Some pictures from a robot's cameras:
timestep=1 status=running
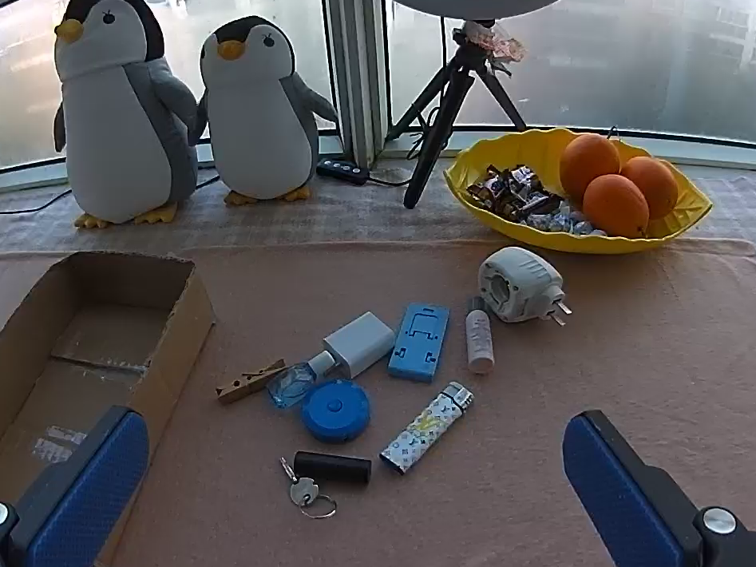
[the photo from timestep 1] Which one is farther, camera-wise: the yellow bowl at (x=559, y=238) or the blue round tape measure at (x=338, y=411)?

The yellow bowl

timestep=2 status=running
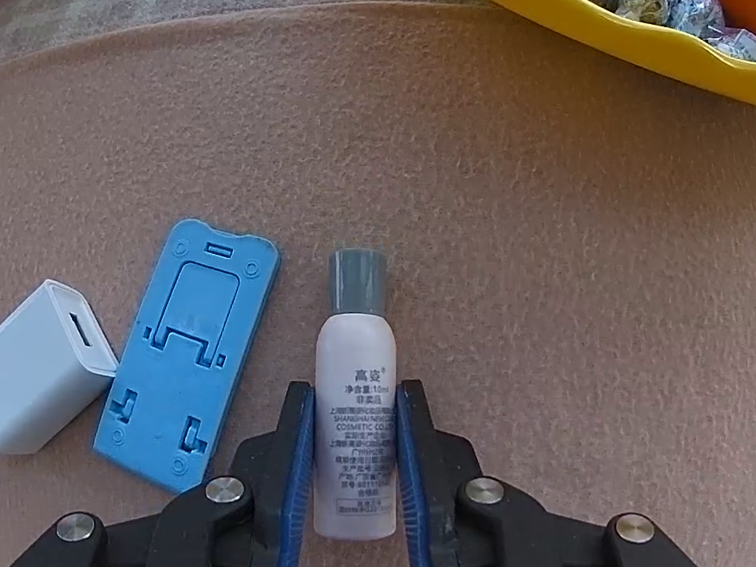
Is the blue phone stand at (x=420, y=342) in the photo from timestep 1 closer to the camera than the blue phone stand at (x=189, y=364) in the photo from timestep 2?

No

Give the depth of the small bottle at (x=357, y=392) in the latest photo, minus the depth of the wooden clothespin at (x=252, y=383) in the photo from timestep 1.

-261 mm

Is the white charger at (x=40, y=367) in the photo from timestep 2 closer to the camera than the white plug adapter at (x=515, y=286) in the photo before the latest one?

Yes

